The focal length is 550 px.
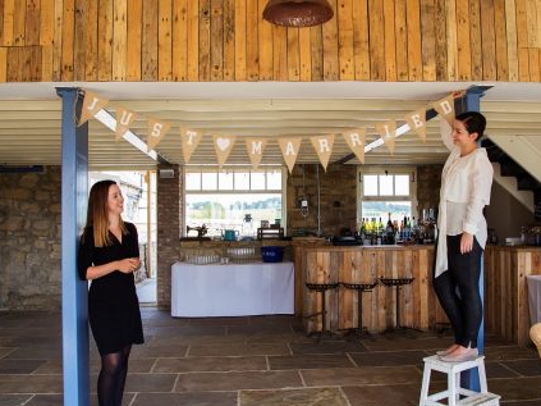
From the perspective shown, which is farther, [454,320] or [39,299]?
[39,299]

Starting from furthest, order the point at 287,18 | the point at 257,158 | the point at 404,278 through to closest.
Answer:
the point at 404,278 → the point at 257,158 → the point at 287,18

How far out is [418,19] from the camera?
13.4 ft

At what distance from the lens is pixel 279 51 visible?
401 cm

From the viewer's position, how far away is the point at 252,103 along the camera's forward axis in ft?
16.2

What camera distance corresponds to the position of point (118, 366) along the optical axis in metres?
3.72

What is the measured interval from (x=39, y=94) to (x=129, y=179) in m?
11.4

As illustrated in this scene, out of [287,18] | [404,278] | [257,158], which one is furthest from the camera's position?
[404,278]

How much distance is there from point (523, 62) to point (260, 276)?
17.7 ft

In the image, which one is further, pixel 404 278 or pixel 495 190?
pixel 495 190

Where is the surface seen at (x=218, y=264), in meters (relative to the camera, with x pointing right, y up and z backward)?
(-0.81, -0.95, -8.59)

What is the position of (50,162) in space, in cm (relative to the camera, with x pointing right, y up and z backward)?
(-372, 69, -935)

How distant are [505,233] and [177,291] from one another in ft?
18.3

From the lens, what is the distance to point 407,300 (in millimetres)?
7283

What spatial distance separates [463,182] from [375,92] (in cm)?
113

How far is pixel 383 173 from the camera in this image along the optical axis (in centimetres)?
1071

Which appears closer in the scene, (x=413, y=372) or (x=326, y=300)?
(x=413, y=372)

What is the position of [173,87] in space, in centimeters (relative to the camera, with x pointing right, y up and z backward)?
(-73, 87, -413)

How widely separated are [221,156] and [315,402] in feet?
7.23

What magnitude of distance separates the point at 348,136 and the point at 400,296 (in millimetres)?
3346

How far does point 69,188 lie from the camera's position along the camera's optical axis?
13.4 ft

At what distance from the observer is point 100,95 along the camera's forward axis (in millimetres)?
4326

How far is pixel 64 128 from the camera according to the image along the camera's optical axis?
411cm
